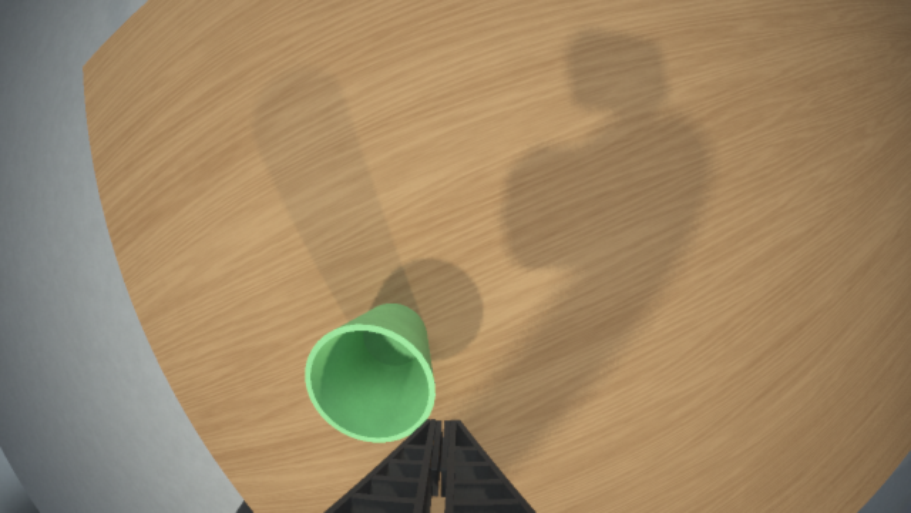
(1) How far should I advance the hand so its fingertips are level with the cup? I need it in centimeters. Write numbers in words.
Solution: Twelve centimetres
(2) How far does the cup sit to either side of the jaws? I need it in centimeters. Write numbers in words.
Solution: Five centimetres left
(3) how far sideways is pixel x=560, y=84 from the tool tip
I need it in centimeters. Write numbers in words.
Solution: Seven centimetres right
